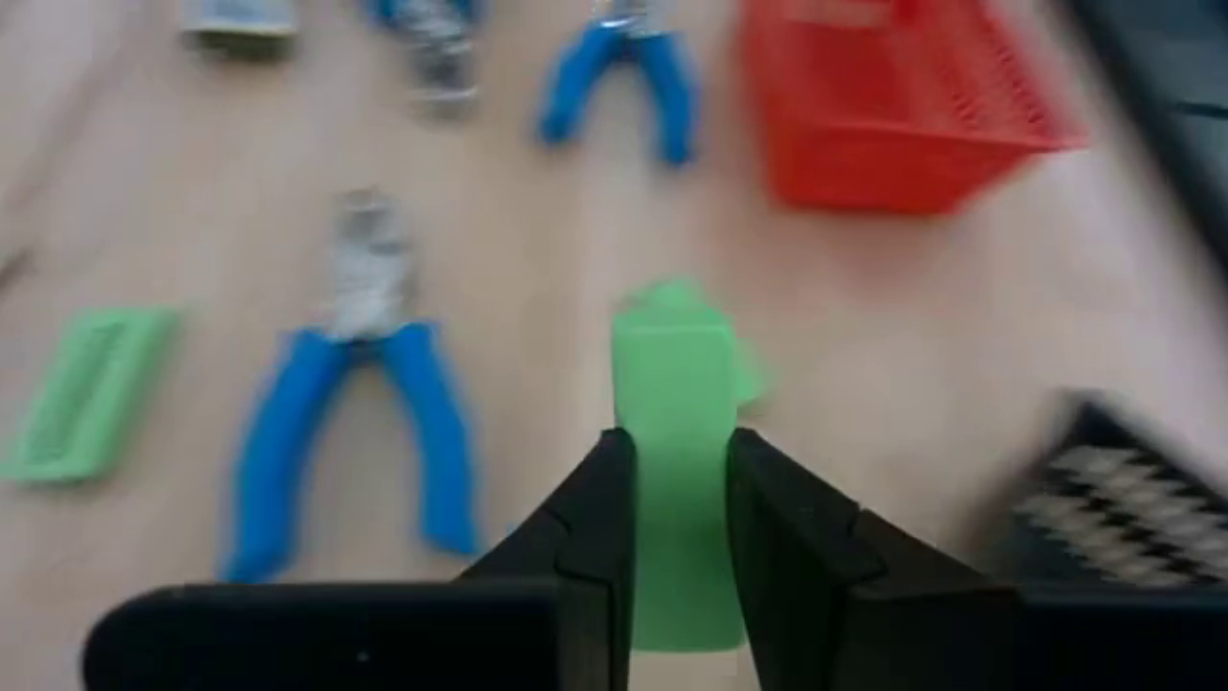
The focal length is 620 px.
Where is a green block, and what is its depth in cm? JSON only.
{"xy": [112, 344], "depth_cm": 19.4}
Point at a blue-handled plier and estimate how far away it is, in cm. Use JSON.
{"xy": [369, 329], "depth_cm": 20.8}
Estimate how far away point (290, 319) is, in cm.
21.0
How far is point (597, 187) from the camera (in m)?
0.261
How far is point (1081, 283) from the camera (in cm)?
27.7
